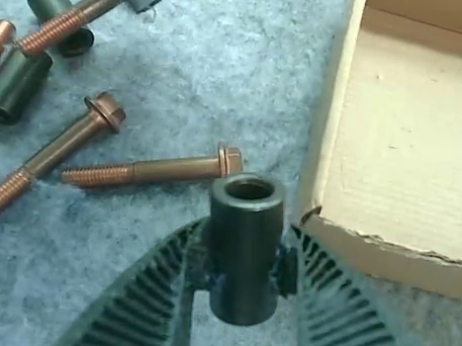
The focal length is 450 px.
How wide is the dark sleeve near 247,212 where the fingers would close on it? 0.019 m
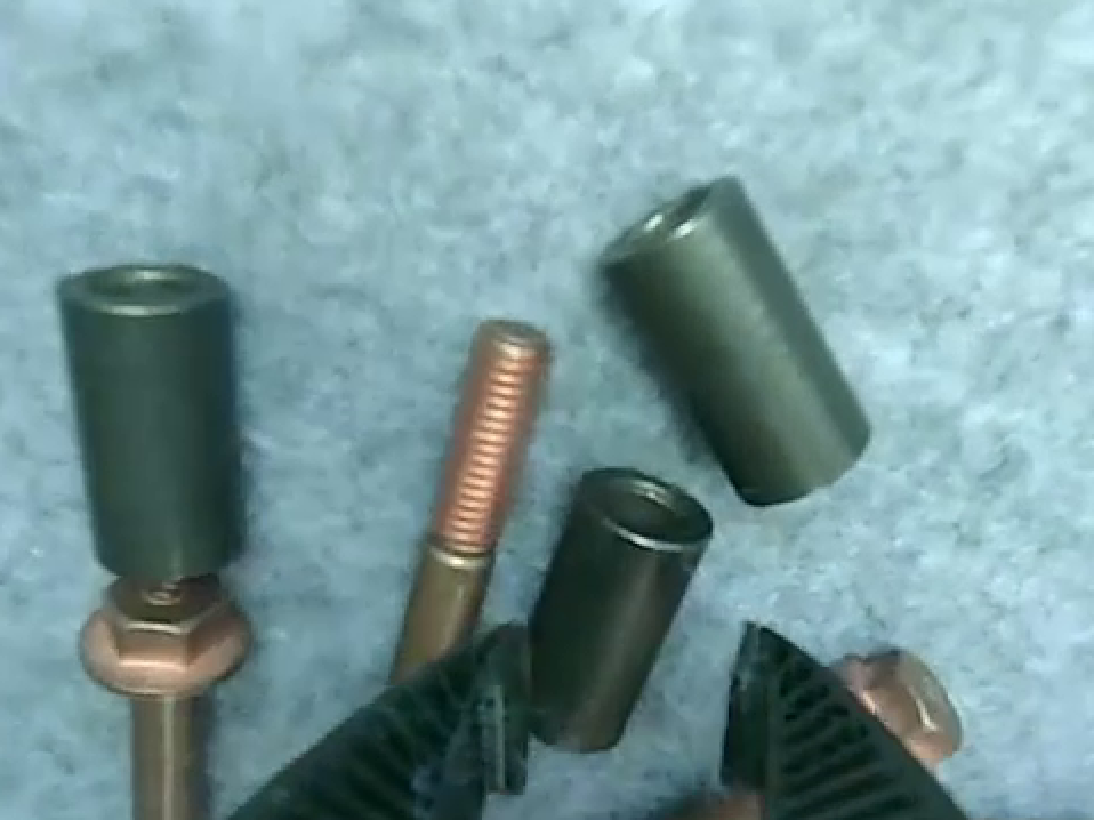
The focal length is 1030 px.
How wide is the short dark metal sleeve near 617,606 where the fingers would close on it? 0.017 m
